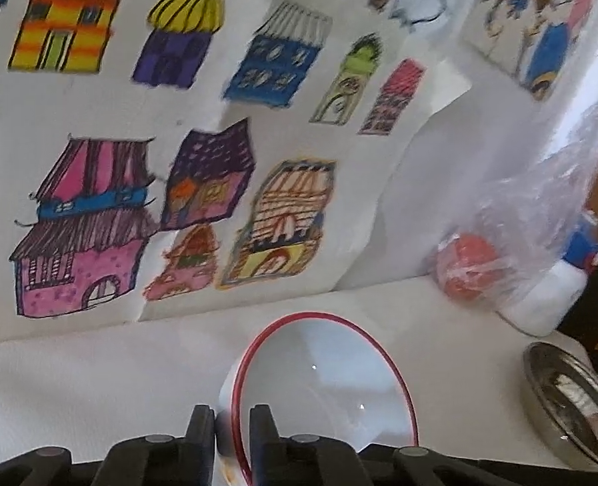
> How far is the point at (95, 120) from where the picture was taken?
20.6 centimeters
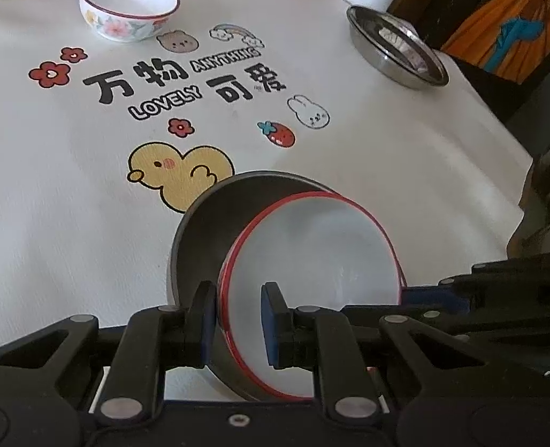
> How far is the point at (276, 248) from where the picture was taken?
16.8 centimeters
